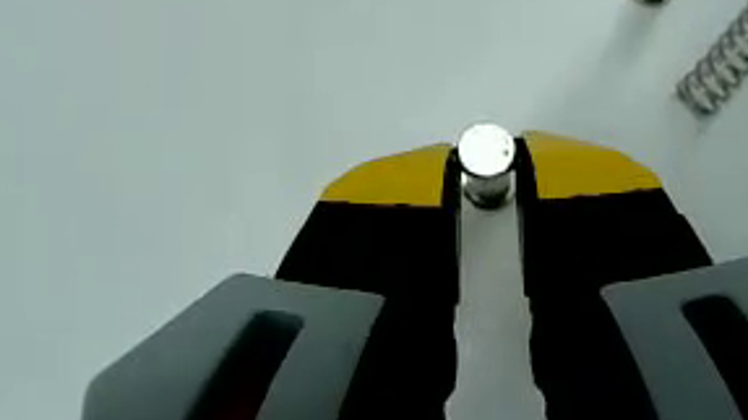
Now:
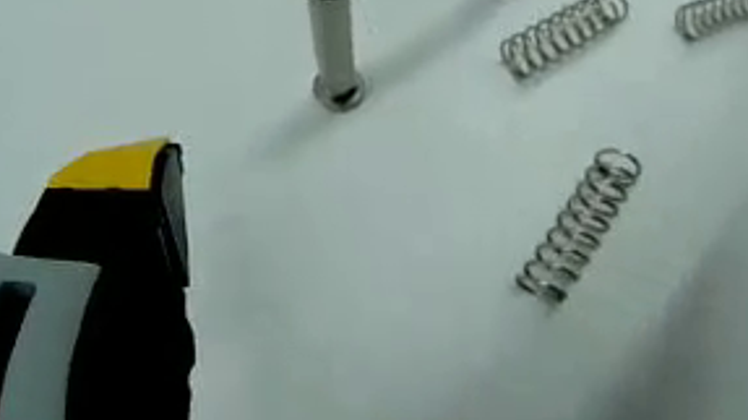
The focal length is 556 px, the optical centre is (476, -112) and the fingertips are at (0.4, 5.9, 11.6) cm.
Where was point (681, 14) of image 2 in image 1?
out of view
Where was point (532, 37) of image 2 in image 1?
[707, 64]
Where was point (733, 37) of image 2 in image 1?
out of view
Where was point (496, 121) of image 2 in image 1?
[681, 170]
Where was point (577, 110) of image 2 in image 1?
out of view
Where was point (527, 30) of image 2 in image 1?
[702, 57]
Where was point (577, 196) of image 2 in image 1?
out of view
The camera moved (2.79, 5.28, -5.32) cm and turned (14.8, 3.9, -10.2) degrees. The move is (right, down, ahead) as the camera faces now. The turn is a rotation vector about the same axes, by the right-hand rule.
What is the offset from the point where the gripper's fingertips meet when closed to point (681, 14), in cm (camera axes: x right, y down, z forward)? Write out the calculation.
Match in image 1: out of view, so can't triangulate
Estimated depth ≈ 21.3 cm
Right of the camera ≈ 8.4 cm
Down from the camera ≈ 5.2 cm
Offset = (right, down, depth) - fingertips = (8.4, 5.2, 21.3) - (0.4, 5.9, 11.6) = (8.0, -0.7, 9.7) cm
If I closed now, would that point be between the fingertips? no
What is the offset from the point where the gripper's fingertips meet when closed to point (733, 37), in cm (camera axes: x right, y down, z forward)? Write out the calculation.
Match in image 1: out of view, so can't triangulate
Estimated depth ≈ 21.5 cm
Right of the camera ≈ 11.1 cm
Down from the camera ≈ 6.4 cm
Offset = (right, down, depth) - fingertips = (11.1, 6.4, 21.5) - (0.4, 5.9, 11.6) = (10.7, 0.5, 9.9) cm
If I closed now, would that point be between the fingertips? no
